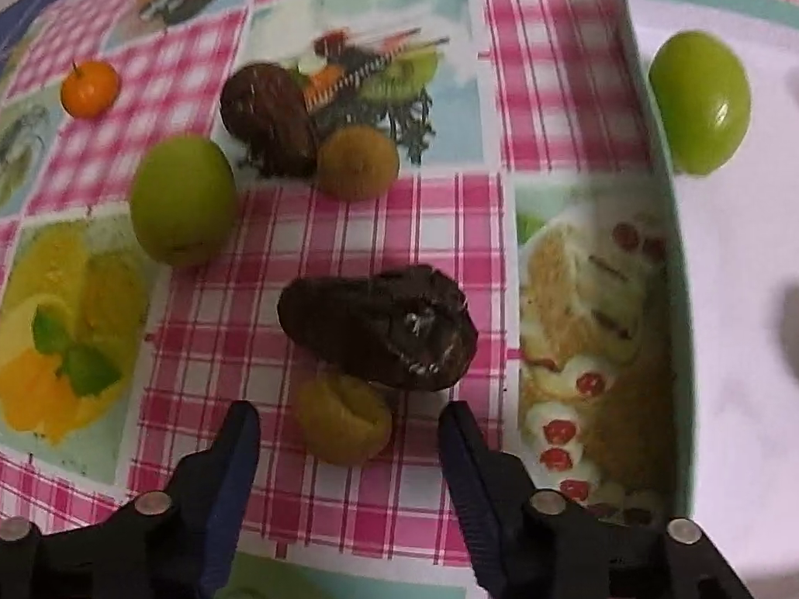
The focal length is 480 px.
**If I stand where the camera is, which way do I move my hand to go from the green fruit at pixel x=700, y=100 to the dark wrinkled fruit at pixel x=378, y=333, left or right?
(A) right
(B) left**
B

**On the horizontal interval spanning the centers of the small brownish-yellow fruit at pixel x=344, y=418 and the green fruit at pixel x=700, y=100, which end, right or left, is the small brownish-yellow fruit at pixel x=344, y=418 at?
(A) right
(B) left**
B

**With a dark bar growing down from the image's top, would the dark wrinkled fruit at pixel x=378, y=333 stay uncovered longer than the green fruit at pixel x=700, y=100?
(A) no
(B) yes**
B

